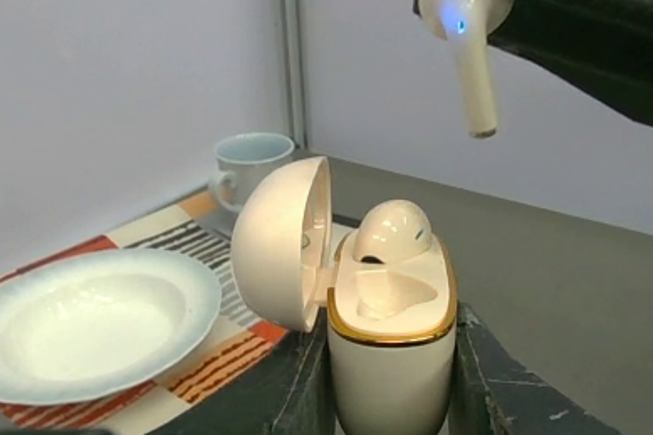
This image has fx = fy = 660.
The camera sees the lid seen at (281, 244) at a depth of 10.3 centimetres.
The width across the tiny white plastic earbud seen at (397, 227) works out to 1.5 centimetres.
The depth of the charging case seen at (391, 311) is 11.0 centimetres.
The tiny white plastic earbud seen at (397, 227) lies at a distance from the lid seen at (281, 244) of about 3.1 centimetres.
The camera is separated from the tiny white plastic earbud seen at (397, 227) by 12.8 centimetres.
